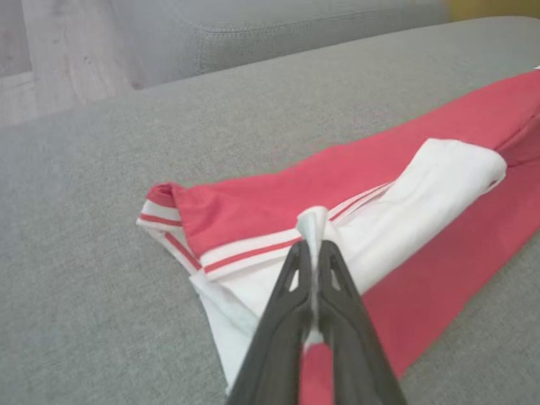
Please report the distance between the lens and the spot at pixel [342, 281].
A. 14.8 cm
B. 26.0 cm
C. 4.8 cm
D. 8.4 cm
D.

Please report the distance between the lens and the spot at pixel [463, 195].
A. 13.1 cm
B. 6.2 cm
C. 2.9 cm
A.

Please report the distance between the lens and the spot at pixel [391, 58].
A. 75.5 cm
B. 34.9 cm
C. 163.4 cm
B.

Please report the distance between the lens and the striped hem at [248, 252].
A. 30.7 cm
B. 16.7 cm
B.

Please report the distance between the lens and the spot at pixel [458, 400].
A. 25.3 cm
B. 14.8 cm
B.

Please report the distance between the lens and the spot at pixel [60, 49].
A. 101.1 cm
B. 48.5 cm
A.

